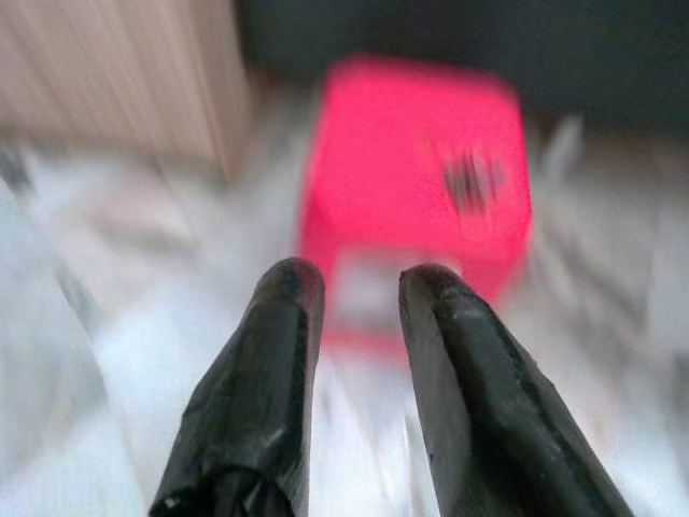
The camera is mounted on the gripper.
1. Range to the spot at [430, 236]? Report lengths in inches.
I'd estimate 18.6 in.
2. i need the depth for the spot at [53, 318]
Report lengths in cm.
It's roughly 84.0 cm from the lens.
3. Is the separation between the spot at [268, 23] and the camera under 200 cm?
Yes
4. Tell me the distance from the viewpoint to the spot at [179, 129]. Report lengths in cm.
Approximately 89.8 cm.
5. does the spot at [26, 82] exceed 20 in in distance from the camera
Yes
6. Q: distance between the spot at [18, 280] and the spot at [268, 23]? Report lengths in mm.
Best guess: 717 mm.
